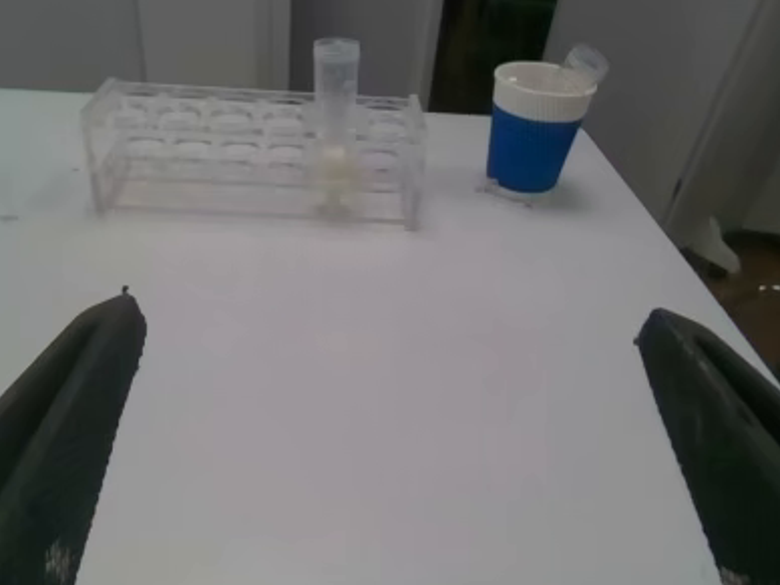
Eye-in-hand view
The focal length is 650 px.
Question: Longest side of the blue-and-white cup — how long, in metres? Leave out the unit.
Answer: 0.100

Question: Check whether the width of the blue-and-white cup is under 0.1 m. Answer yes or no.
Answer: Yes.

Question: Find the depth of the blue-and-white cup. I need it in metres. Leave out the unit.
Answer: 0.515

